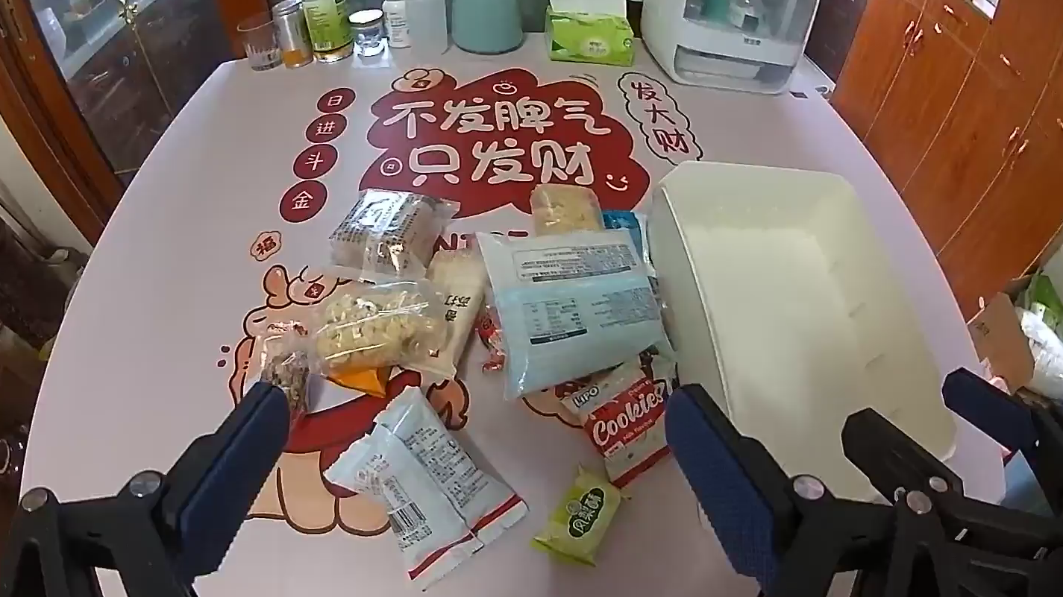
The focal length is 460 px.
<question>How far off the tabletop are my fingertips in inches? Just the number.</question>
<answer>8.4</answer>
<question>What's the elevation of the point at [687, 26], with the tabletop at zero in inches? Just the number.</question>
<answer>4.2</answer>
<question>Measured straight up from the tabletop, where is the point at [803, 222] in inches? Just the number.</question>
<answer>0.8</answer>
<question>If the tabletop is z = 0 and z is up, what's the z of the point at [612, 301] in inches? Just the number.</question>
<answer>1.9</answer>
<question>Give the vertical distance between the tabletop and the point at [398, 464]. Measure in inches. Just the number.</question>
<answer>2.2</answer>
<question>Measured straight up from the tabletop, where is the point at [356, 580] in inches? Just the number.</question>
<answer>0.0</answer>
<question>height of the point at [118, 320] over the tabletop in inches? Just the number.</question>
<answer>0.0</answer>
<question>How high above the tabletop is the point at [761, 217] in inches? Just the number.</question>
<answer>1.0</answer>
